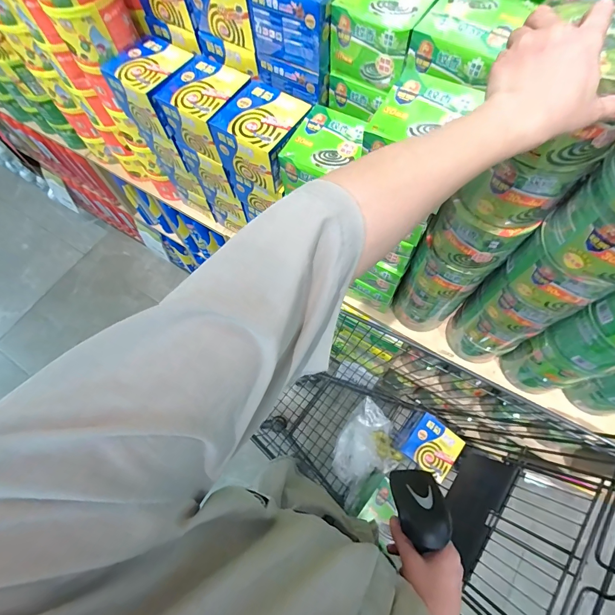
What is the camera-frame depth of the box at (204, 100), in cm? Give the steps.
Opposite edges: (216, 61), (180, 142)
Real span across the view ≈ 18.0 cm
Span in pixels = √((216 - 180)² + (142 - 61)²) = 89 px
Focal length ≈ 340 px
Distance from the camera = focal length × real span / span in pixels = 340 × 18.0 / 89 = 68.8 cm
